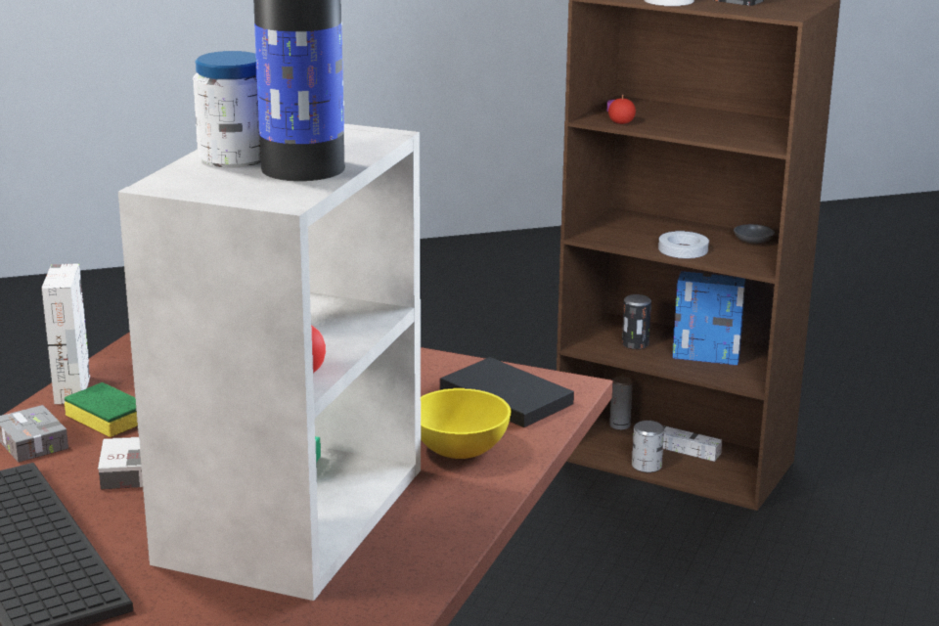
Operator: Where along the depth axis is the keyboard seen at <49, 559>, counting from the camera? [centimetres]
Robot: 169 cm
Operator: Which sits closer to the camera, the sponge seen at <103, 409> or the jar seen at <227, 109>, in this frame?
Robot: the jar
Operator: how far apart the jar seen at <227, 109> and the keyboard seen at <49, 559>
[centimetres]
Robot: 54 cm
